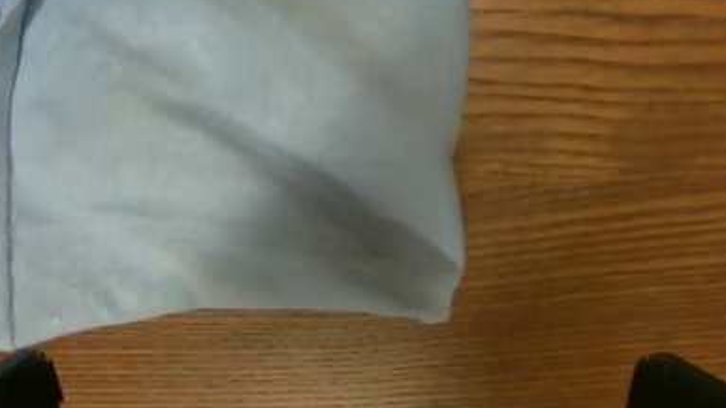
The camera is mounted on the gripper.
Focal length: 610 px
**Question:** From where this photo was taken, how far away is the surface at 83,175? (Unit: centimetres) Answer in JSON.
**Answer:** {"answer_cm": 23.1}

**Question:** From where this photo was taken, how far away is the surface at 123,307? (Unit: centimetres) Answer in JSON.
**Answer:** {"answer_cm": 24.0}

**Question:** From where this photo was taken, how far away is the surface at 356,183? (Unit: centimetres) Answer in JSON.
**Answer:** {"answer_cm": 23.2}

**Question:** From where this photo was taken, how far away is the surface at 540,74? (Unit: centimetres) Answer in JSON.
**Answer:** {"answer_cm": 22.7}

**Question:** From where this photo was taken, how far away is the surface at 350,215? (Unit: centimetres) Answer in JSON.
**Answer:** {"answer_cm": 23.4}

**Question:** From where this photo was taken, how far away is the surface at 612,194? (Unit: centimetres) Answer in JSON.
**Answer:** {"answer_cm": 23.5}

